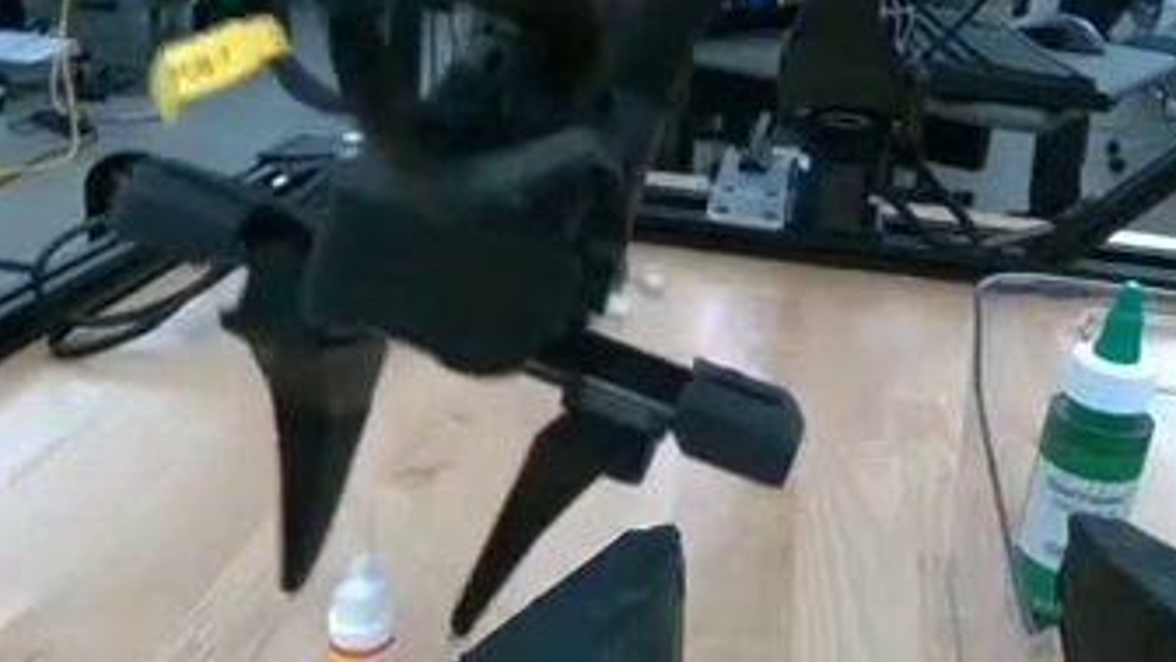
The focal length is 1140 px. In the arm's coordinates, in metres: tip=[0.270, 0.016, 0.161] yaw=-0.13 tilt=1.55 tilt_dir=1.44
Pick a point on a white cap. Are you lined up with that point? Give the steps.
White cap: at (365, 590)
Where the gripper would land if lowered vertically: below the picture
Error right in the picture ≈ -0.108 m
Error up in the picture ≈ 0.180 m
Picture right, in the arm's axes = (cos(yaw), sin(yaw)) = (cos(-0.13), sin(-0.13)) = (0.992, -0.130)
Picture up, in the arm's axes = (-sin(yaw), cos(yaw)) = (0.130, 0.992)
Move = error right · picture right + error up · picture up = -0.108 · (0.992, -0.130) + 0.180 · (0.130, 0.992) = (-0.084, 0.193) m
Target = tip + move = (0.270, 0.016) + (-0.084, 0.193) = (0.186, 0.209) m
Length of the move = √((-0.084)² + 0.193²) = 0.210 m
Lined up (within 0.02 m)? 0.210 ≥ 0.02, so no
